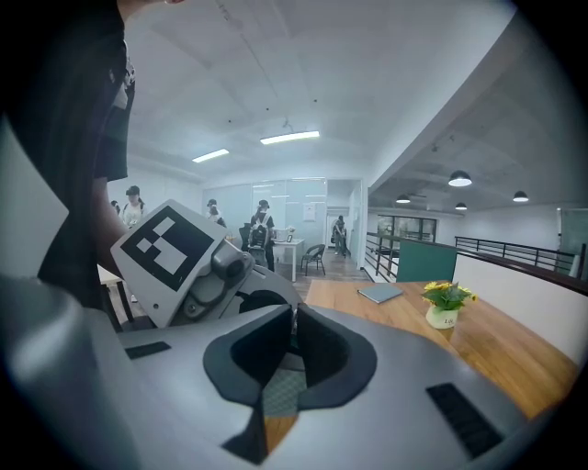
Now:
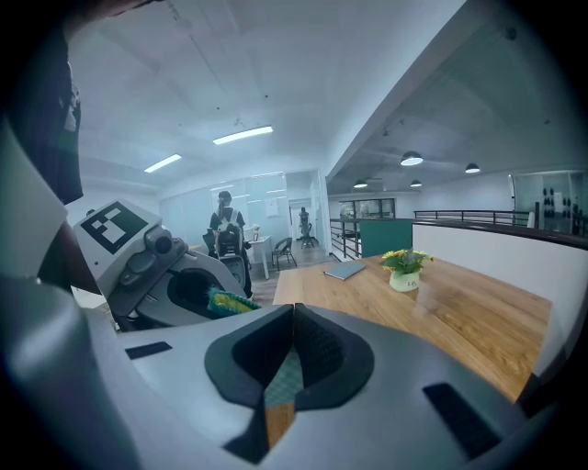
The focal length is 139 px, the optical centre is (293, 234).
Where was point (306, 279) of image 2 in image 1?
[338, 295]
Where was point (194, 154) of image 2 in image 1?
[241, 151]
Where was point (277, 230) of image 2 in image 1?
[311, 235]
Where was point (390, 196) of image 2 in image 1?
[432, 217]
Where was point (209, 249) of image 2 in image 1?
[244, 242]
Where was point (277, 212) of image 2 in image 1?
[314, 217]
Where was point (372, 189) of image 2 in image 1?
[415, 206]
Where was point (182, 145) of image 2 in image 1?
[230, 141]
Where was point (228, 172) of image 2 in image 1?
[271, 171]
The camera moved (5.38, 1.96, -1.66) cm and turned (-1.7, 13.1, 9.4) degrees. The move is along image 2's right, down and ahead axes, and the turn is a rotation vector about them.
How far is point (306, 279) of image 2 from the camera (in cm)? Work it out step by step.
In image 1: (338, 295)
Lens distortion: small
Without the rotation = (338, 295) rotated by (1.7, -13.1, -9.4) degrees = (313, 282)
Shift in x = 313 - 306 = 7 px, too small to triangulate
Depth by eye ≈ 77.9 cm
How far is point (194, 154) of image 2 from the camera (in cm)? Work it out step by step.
In image 1: (241, 151)
Lens distortion: too large to triangulate
Depth by eye ≈ 282.1 cm
